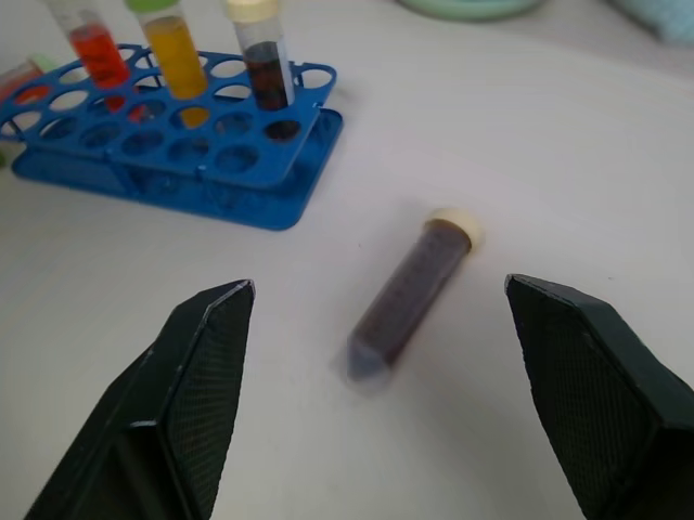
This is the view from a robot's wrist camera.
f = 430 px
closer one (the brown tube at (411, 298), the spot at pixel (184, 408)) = The spot at pixel (184, 408).
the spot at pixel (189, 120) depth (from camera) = 0.315m.
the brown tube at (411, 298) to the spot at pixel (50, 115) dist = 0.298m.
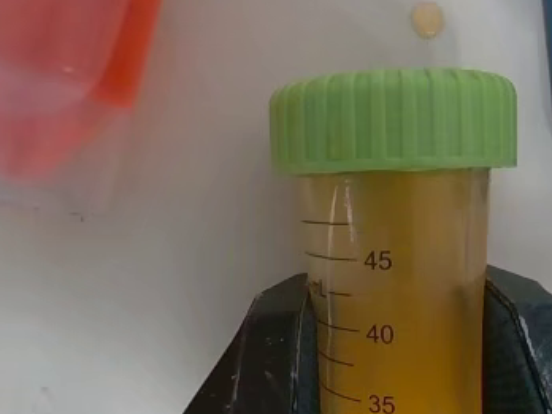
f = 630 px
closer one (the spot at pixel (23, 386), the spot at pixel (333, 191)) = The spot at pixel (333, 191).
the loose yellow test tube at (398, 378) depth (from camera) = 0.081m.
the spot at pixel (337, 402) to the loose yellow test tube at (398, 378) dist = 0.010m.
